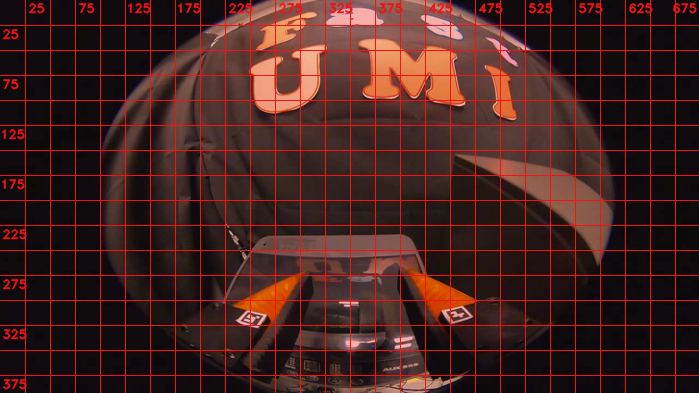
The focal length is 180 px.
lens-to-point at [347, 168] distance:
63 cm
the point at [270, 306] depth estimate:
9 cm
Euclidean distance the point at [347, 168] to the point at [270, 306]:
59 cm
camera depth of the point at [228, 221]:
70 cm
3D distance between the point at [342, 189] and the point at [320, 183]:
9 cm
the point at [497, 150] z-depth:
53 cm
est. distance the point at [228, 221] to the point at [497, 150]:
125 cm
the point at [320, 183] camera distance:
67 cm
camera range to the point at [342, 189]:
67 cm
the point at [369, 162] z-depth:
61 cm
